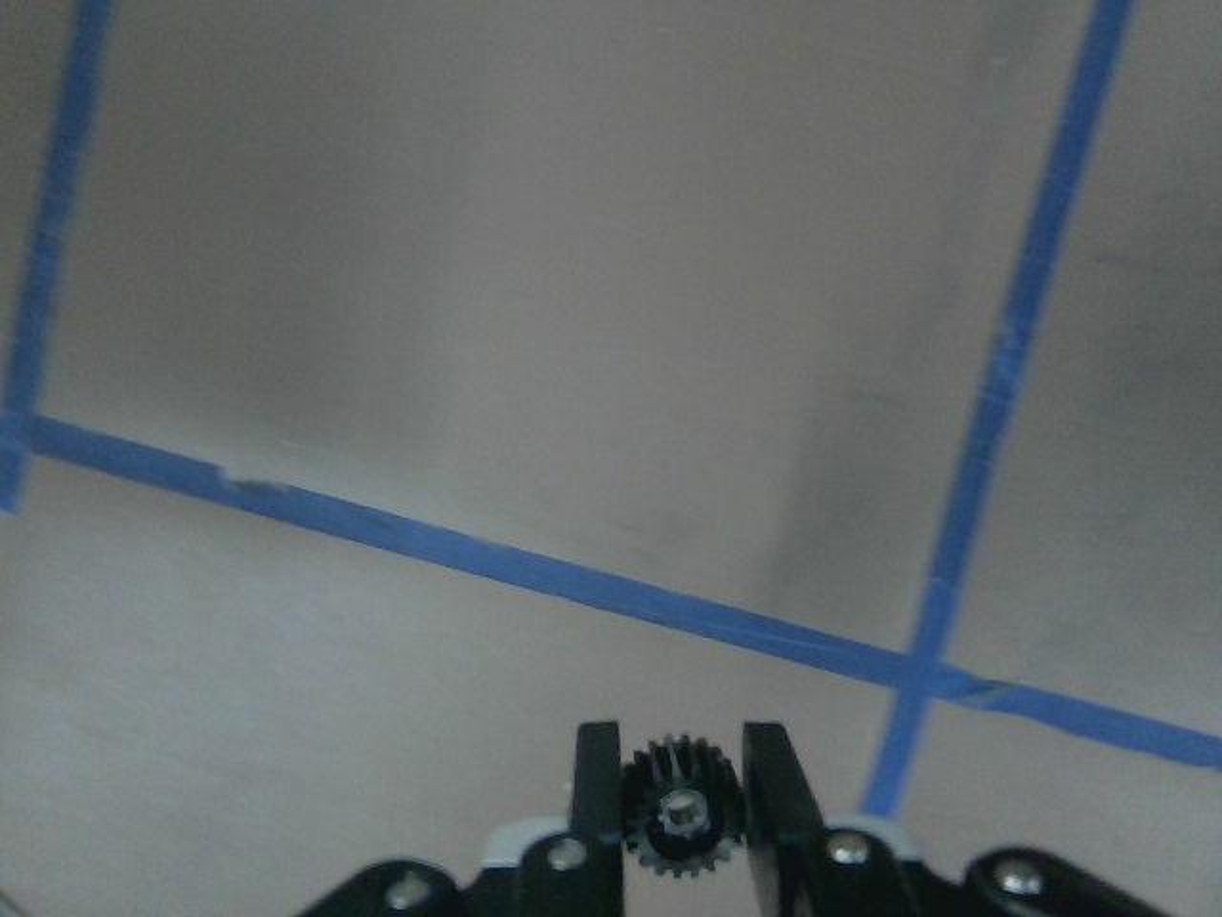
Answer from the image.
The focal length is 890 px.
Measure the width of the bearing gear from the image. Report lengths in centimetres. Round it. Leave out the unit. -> 2
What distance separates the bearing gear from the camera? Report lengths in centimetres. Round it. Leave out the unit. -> 14
